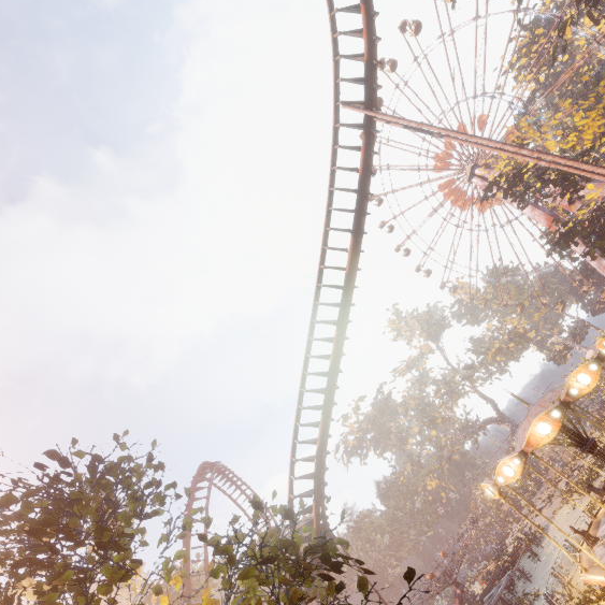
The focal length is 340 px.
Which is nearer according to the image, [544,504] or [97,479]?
[97,479]

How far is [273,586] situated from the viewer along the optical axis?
12.8ft

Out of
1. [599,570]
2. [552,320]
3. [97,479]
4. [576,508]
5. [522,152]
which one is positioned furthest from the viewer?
[552,320]

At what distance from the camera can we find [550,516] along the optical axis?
2837 cm

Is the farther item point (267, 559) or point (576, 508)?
point (576, 508)

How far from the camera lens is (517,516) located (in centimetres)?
4130

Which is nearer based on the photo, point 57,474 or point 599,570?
point 57,474

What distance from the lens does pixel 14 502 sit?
395cm

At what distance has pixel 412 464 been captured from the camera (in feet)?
185

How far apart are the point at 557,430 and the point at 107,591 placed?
12458mm

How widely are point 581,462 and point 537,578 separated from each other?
18.3 m

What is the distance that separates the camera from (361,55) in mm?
14309

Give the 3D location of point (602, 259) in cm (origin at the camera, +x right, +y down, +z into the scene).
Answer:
(3283, -469, 3752)

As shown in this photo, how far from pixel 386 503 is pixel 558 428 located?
264ft

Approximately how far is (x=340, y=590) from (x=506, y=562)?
1467 inches

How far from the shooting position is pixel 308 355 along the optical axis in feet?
56.0

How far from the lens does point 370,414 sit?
56315 mm

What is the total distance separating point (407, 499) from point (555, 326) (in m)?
49.5

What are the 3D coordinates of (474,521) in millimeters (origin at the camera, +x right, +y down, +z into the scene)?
(14996, 19071, 29768)

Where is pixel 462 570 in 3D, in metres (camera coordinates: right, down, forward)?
(22.02, 36.70, 46.91)

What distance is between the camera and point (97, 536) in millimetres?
4017

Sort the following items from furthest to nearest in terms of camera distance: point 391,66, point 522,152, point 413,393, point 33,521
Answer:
1. point 413,393
2. point 391,66
3. point 522,152
4. point 33,521

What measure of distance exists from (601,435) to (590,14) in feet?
110
